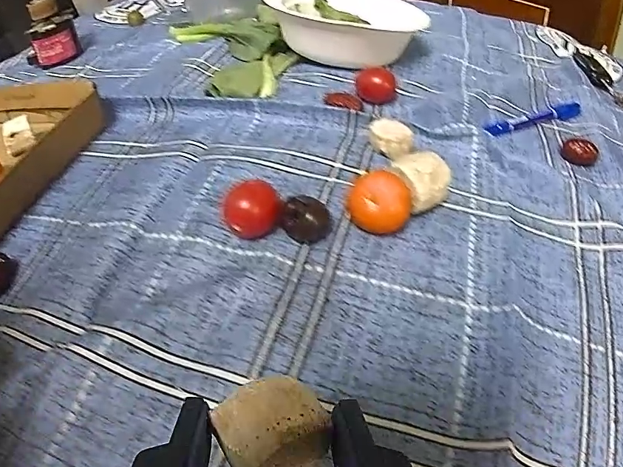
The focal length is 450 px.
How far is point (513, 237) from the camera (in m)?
0.23
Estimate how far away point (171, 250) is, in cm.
23.9
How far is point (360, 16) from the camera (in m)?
0.38
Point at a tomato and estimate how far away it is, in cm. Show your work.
Pixel: (250, 208)
Opposite edges: (228, 227), (275, 190)
Span in the image = sqrt((275 - 228)**2 + (227 - 190)**2) = 60 px
True span ~ 3.1 cm
Depth = focal length * true span / span in the image = 450 * 3.1 / 60 = 23.2 cm
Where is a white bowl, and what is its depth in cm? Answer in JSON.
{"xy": [324, 41], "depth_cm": 33.2}
